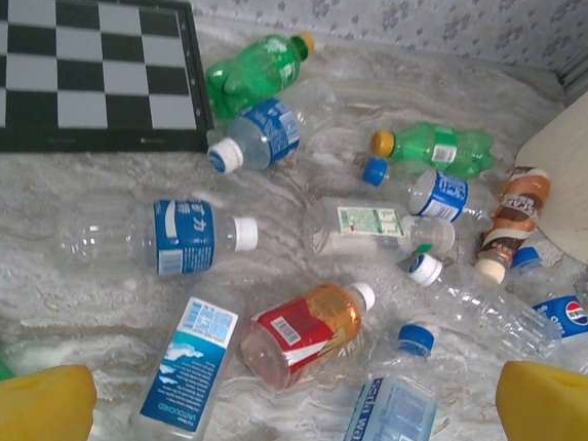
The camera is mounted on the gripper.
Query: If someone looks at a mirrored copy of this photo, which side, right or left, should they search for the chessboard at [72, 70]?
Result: right
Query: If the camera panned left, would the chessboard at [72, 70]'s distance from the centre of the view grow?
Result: no
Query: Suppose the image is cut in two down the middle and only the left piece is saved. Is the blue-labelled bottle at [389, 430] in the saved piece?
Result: no
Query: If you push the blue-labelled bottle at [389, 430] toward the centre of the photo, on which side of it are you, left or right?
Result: right
